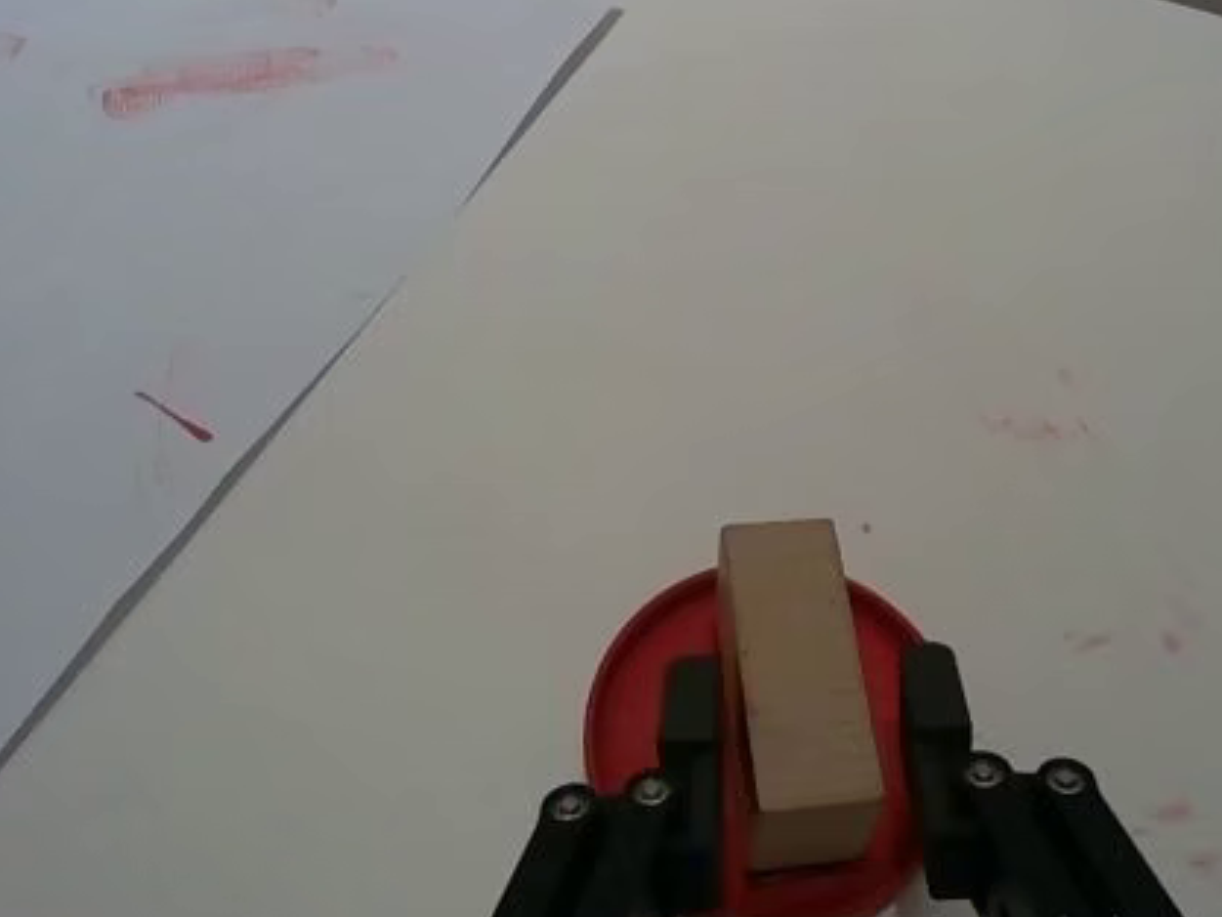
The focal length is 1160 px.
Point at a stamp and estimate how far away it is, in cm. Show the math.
Location: (789, 602)
Opposite edges: (739, 700), (861, 684)
Apparent size = √((861 − 739)² + (700 − 684)²) = 123 px
Real size ≈ 1.7 cm
Distance from the camera = focal length × real size / apparent size = 1160 × 1.7 / 123 = 16.0 cm
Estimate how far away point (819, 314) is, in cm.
27.1
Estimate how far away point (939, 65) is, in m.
0.332
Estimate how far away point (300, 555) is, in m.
0.215
